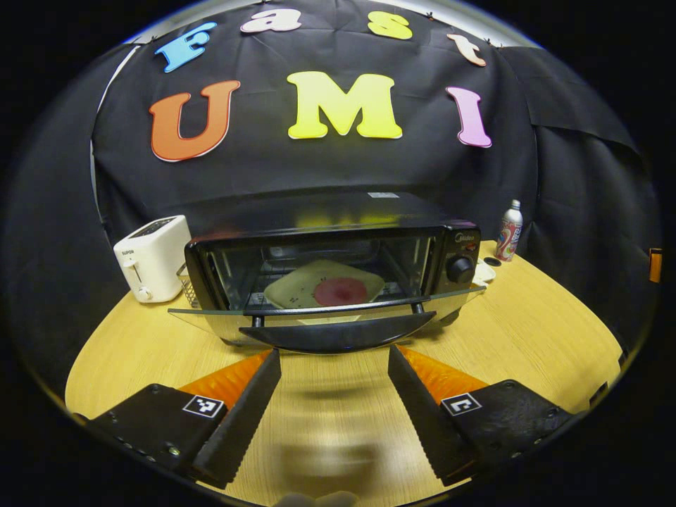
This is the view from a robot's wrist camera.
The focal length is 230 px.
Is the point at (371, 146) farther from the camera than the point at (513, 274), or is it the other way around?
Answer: The point at (371, 146)
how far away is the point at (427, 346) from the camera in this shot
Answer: About 27.3 cm
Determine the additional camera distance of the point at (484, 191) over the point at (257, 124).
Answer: About 18.3 cm
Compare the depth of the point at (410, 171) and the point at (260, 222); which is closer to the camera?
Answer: The point at (260, 222)
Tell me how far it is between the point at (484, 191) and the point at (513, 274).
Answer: About 42.7 cm
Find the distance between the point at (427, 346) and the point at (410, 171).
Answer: About 56.7 cm
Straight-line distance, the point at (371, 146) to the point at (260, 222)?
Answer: About 50.5 cm
